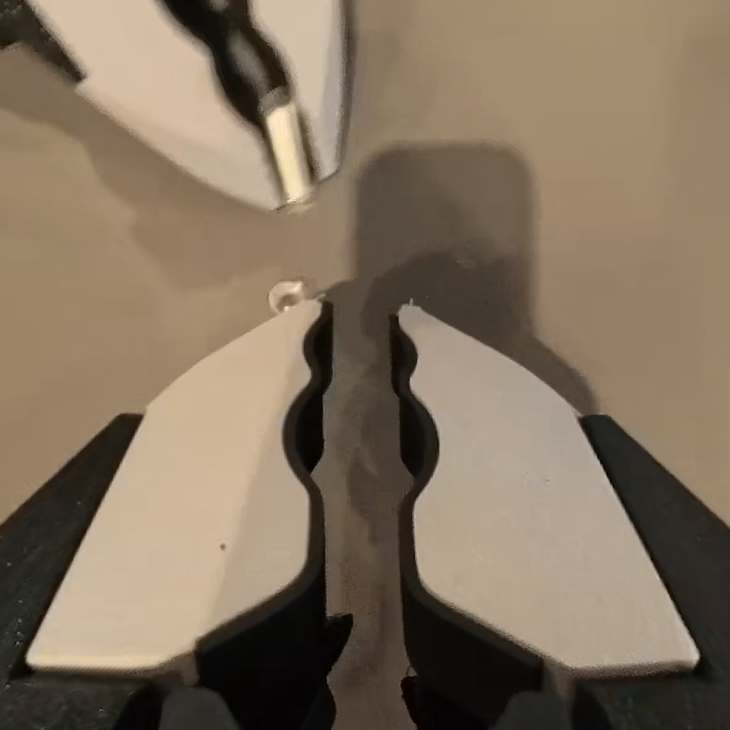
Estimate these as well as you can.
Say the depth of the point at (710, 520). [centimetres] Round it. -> 8 cm
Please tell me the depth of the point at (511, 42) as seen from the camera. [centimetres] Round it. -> 19 cm
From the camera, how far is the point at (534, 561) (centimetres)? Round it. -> 7 cm
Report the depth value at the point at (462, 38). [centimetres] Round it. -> 19 cm
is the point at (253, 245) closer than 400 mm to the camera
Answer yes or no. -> yes
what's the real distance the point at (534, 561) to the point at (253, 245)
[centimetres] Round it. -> 13 cm
